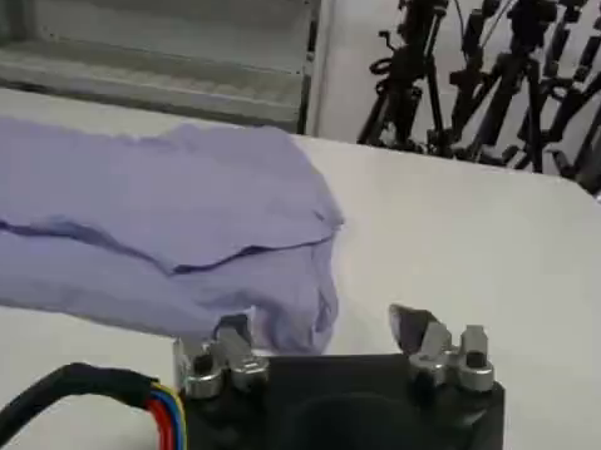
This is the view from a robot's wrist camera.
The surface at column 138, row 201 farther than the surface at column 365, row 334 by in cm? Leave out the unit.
11.6
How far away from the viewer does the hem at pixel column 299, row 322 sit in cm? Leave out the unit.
28.1
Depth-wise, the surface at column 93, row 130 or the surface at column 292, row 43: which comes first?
surface at column 93, row 130
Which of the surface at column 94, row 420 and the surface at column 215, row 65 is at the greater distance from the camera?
surface at column 215, row 65
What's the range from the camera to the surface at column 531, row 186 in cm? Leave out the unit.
56.2
